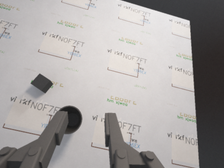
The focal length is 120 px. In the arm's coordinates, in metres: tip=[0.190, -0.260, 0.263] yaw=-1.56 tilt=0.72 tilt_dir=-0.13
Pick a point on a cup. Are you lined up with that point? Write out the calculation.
Cup: at (72, 119)
Spot straight below the gripper: (84, 119)
Gap right in the picture ≈ -0.038 m
Gap up in the picture ≈ -0.001 m
Picture right, in the arm's axes = (cos(yaw), sin(yaw)) = (cos(-1.56), sin(-1.56)) = (0.011, -1.000)
Picture up, in the arm's axes = (-sin(yaw), cos(yaw)) = (1.000, 0.011)
Move = gap right × picture right + gap up × picture up = -0.038 × (0.011, -1.000) + (-0.001) × (1.000, 0.011) = (-0.001, 0.038) m
New position = tip + move = (0.190, -0.260) + (-0.001, 0.038) = (0.189, -0.222) m
Distance to move = √((-0.001)² + 0.038²) = 0.038 m
Lined up (within 0.02 m)? 0.038 ≥ 0.02, so no
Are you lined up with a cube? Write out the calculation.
Cube: at (42, 83)
Spot straight below the gripper: (84, 119)
Gap right in the picture ≈ -0.146 m
Gap up in the picture ≈ 0.109 m
Picture right, in the arm's axes = (cos(yaw), sin(yaw)) = (cos(-1.56), sin(-1.56)) = (0.011, -1.000)
Picture up, in the arm's axes = (-sin(yaw), cos(yaw)) = (1.000, 0.011)
Move = gap right × picture right + gap up × picture up = -0.146 × (0.011, -1.000) + 0.109 × (1.000, 0.011) = (0.107, 0.147) m
New position = tip + move = (0.190, -0.260) + (0.107, 0.147) = (0.297, -0.113) m
Distance to move = √(0.107² + 0.147²) = 0.182 m
Lined up (within 0.02 m)? 0.182 ≥ 0.02, so no
